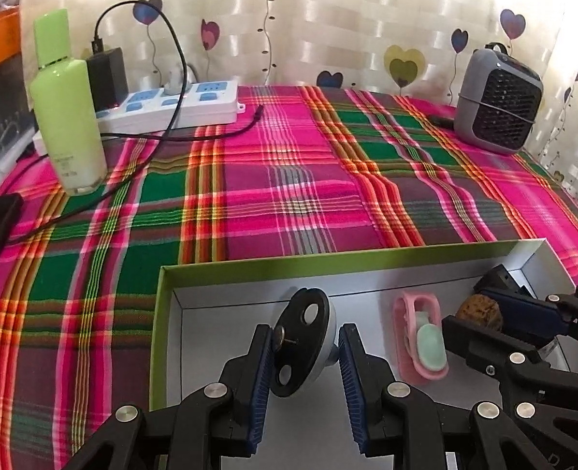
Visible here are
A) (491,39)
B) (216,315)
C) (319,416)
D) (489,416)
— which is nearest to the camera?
(489,416)

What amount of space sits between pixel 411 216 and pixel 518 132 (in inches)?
9.64

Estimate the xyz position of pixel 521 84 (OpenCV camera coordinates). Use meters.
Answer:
(0.269, -0.187, 0.239)

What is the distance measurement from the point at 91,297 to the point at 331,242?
0.489 feet

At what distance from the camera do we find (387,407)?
6.9cm

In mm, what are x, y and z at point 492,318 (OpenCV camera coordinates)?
(103, 41, 122)

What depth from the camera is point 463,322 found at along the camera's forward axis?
11.5 centimetres

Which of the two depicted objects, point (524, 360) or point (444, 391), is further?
point (444, 391)

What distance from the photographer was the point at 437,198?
22.0 cm

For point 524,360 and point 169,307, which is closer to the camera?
point 524,360

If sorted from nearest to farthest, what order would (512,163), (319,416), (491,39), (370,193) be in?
1. (319,416)
2. (370,193)
3. (512,163)
4. (491,39)

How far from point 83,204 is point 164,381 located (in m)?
0.171

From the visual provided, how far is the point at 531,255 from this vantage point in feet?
0.535

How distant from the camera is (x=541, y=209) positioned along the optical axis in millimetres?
241

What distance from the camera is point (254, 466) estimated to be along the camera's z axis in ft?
0.308

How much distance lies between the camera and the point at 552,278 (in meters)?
0.143

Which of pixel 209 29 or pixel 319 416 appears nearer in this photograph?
pixel 319 416

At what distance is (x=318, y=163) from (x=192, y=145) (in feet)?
0.373

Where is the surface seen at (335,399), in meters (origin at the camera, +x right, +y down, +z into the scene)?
(0.020, 0.073, 0.116)

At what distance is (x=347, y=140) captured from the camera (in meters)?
0.279

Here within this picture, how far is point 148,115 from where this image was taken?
0.846 ft

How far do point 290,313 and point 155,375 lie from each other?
2.46 inches

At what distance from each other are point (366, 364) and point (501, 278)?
0.386 feet
